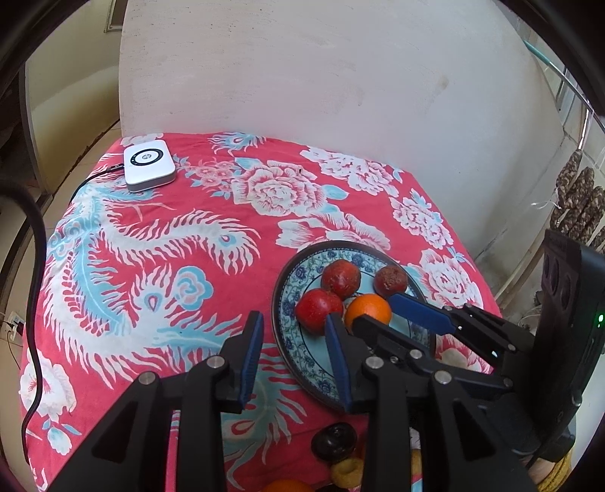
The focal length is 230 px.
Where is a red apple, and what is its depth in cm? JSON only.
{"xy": [312, 310], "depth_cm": 14.2}
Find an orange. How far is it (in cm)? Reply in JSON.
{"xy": [370, 304], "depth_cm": 15.4}
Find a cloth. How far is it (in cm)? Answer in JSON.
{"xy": [152, 277], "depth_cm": 15.4}
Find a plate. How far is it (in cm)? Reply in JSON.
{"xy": [303, 351], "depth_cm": 14.8}
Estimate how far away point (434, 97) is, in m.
0.287
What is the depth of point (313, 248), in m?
0.194
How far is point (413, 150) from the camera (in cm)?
38.5
